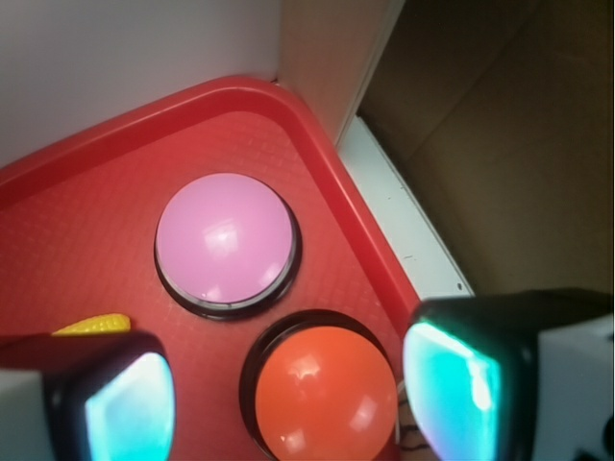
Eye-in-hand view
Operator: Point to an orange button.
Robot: column 324, row 394
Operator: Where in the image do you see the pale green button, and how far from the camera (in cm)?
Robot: can't see any pale green button
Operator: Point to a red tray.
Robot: column 86, row 155
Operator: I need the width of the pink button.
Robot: 7.0 centimeters
